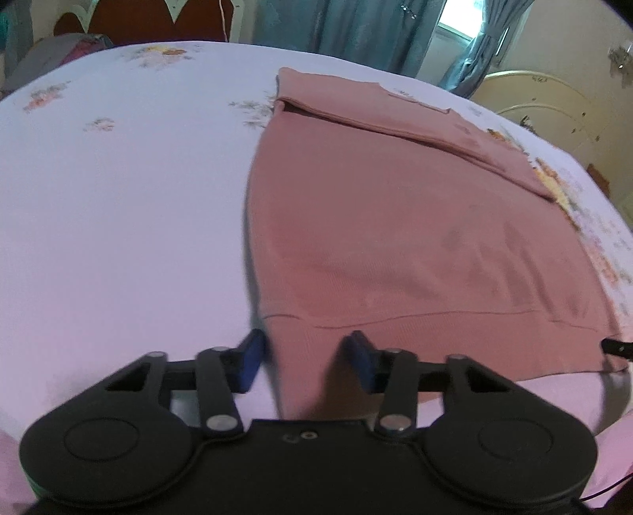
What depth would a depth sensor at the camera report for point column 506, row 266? 229mm
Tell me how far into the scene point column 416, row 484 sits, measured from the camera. 41mm
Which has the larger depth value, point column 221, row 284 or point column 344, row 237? Point column 344, row 237
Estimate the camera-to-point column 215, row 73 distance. 401mm
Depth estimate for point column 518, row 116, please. 1281mm
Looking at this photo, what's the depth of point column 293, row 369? 137mm
